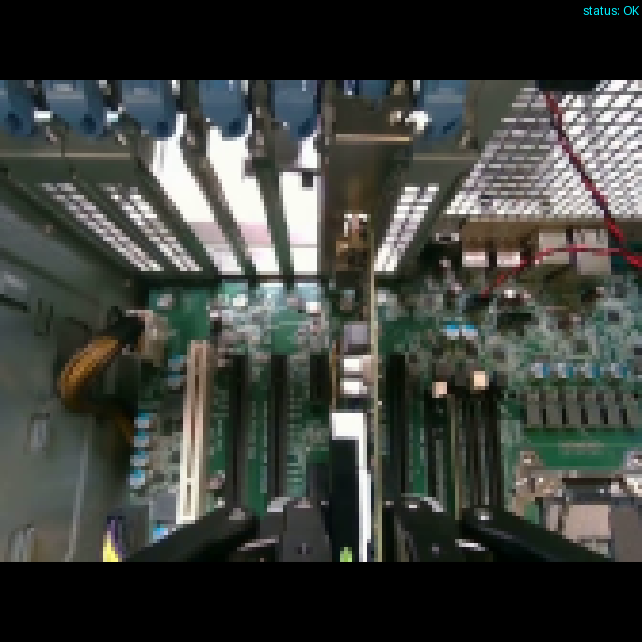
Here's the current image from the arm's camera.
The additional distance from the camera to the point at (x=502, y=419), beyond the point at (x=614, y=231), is 9.1 cm.
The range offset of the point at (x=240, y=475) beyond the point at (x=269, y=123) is 8.2 cm.
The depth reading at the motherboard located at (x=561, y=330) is 21.6 cm.
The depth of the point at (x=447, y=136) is 11.5 cm.
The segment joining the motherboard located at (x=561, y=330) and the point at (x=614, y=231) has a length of 11.7 cm.
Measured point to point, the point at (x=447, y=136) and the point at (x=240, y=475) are 17.3 cm apart.
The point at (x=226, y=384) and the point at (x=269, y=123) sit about 13.4 cm from each other.
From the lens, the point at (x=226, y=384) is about 20.9 cm away.
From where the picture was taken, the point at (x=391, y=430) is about 20.3 cm away.
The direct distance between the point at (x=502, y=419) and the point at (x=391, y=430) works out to 5.9 cm.
